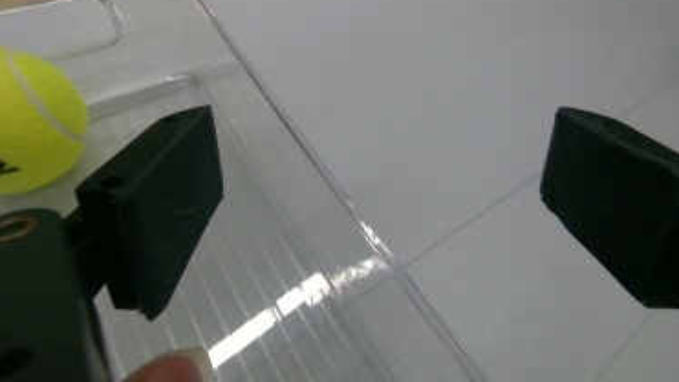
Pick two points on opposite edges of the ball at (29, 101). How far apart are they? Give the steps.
Physical span ~ 6.1 cm
Opposite edges: (29, 53), (29, 191)
Apparent span = 191 - 53 = 138 px
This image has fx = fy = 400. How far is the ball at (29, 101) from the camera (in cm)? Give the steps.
Depth = focal length * physical span / apparent span = 400 * 6.1 / 138 = 17.7 cm
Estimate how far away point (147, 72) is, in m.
0.257
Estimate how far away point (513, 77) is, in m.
0.304
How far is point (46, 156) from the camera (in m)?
0.172
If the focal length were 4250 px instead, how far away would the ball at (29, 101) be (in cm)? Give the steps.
Depth = focal length * physical span / apparent span = 4250 * 6.1 / 138 = 187.9 cm
